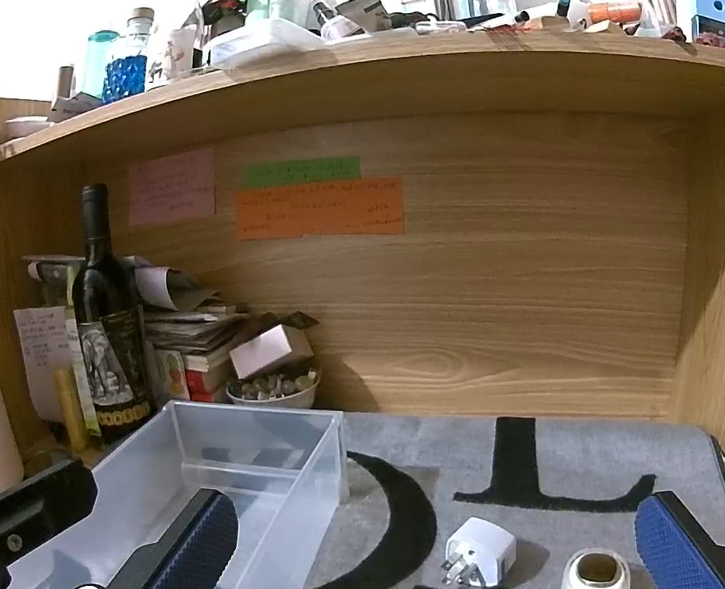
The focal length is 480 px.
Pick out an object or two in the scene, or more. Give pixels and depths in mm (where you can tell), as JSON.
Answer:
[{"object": "white plug adapter", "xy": [483, 553], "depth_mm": 249}, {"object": "empty clear plastic bin", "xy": [309, 494]}]

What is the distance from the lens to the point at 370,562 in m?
0.289

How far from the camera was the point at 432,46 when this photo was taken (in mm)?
277

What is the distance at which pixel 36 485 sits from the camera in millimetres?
107

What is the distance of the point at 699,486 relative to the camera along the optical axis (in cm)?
30.3

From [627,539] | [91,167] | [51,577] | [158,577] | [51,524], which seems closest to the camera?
[158,577]

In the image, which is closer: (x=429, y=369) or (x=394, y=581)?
(x=394, y=581)

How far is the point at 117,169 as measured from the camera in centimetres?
60.5

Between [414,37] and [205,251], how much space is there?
405mm

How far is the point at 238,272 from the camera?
23.04 inches

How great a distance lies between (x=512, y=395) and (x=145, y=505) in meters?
0.403

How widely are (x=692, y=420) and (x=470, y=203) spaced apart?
13.00 inches

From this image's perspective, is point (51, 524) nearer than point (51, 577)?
Yes

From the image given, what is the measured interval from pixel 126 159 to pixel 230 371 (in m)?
0.338

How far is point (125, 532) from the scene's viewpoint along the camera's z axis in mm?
298

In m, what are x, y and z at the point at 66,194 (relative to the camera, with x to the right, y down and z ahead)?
(-0.420, -0.154, 0.572)

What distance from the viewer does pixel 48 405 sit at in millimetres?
512

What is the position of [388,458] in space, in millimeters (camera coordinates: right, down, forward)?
(22, 151, 423)
